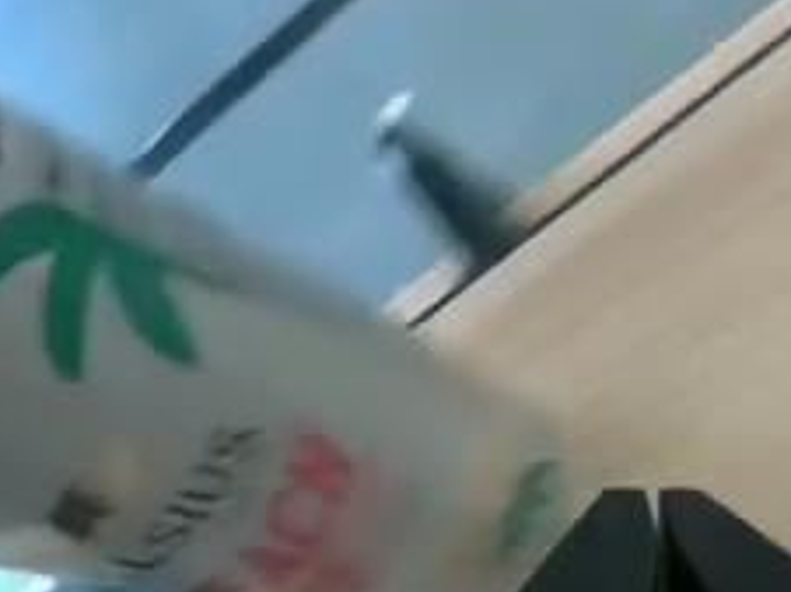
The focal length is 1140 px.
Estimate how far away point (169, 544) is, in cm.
15.0
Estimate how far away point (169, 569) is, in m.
0.155
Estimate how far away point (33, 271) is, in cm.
12.3
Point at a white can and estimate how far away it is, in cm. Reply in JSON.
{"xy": [57, 390], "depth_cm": 12.6}
